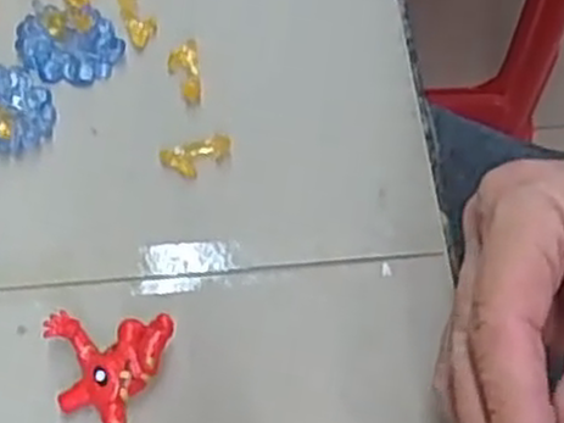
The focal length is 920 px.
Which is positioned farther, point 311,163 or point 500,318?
point 311,163

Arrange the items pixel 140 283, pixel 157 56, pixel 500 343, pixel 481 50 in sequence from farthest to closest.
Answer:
pixel 481 50, pixel 157 56, pixel 140 283, pixel 500 343

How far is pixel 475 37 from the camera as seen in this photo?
1233mm

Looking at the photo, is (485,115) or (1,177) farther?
(485,115)

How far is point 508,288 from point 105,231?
0.457 feet

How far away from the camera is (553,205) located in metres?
0.242

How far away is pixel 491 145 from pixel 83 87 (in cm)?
24.0

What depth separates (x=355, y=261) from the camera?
31.0cm

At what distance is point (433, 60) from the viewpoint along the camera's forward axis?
1.261 m

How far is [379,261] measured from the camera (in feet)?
1.019

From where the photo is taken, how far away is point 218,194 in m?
0.314

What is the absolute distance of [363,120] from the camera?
12.94 inches

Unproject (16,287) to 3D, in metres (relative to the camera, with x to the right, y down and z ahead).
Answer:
(-0.088, 0.025, 0.299)

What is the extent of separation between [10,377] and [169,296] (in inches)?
2.25

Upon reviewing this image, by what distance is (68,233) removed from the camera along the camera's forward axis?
30.8 cm

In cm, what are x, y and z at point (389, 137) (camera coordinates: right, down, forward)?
(3.8, -2.6, 32.8)

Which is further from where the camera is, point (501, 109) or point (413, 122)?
point (501, 109)

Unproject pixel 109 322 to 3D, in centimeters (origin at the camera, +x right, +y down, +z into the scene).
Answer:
(-5.6, 3.6, 29.6)

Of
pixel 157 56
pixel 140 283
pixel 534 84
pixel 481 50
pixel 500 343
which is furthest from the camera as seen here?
pixel 481 50

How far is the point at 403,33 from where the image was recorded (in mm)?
344

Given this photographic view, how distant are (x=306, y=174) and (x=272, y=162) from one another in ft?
0.041

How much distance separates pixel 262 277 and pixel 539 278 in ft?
0.331

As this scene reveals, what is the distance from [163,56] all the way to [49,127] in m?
0.050
